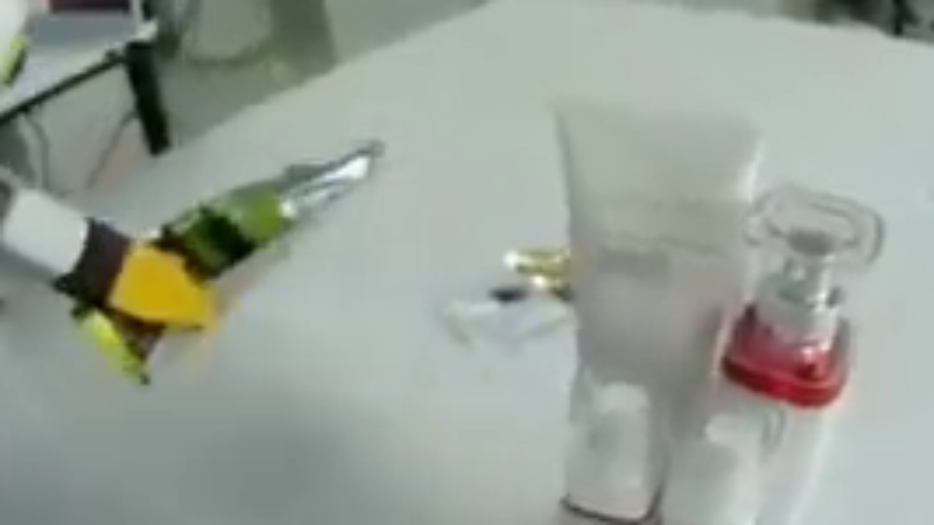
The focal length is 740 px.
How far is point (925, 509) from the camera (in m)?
0.281
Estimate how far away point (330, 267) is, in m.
0.513
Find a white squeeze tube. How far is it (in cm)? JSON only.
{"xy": [655, 176], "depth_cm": 20.6}
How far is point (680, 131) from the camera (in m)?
0.198
